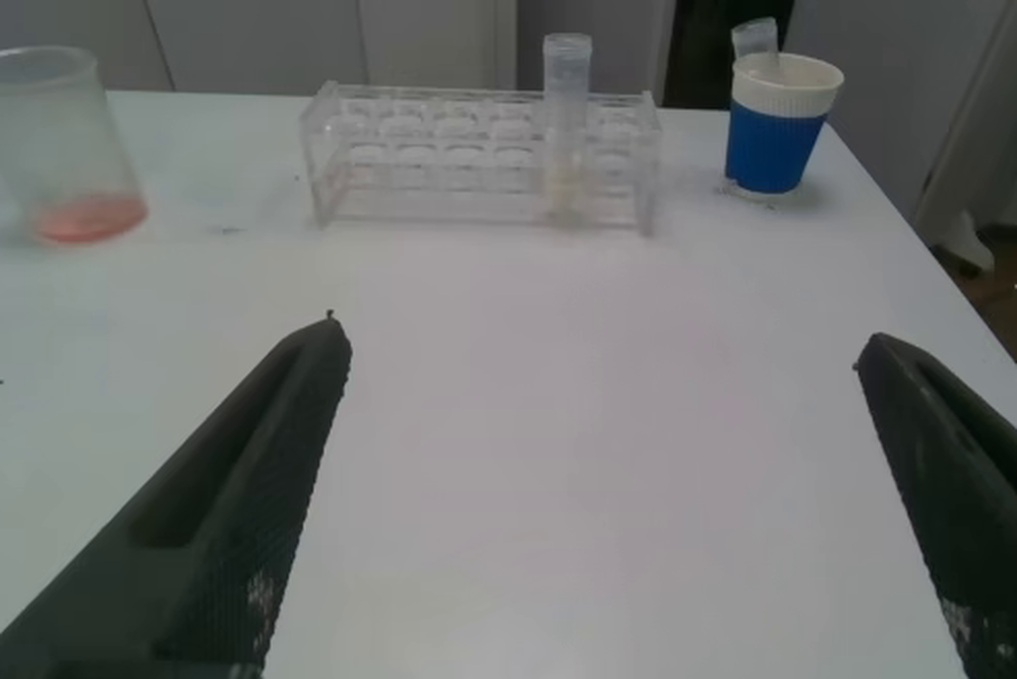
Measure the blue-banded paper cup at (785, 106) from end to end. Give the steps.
Actual span ≈ 10.4 cm
Opposite edges: (779, 193), (789, 55)
Span in the image = sqrt((789 - 779)^2 + (193 - 55)^2) = 138 px
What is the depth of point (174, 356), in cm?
36.8
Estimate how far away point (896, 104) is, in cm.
147.0
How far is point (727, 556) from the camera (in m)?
0.284
